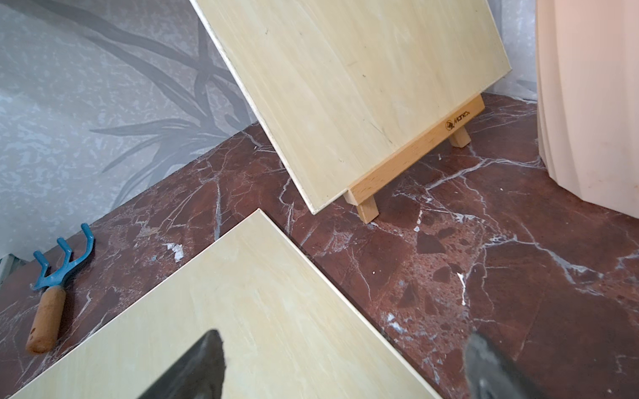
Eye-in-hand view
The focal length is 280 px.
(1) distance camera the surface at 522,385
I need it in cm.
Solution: It's 6.8 cm away.
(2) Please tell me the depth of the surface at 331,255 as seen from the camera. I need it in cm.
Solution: Its depth is about 30.0 cm.
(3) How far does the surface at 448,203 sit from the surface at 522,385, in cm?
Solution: approx 24.4 cm
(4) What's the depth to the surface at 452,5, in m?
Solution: The camera is 0.309 m from the surface at 452,5.
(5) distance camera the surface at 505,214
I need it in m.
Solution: It's 0.260 m away.
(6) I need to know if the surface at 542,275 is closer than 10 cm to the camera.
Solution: no
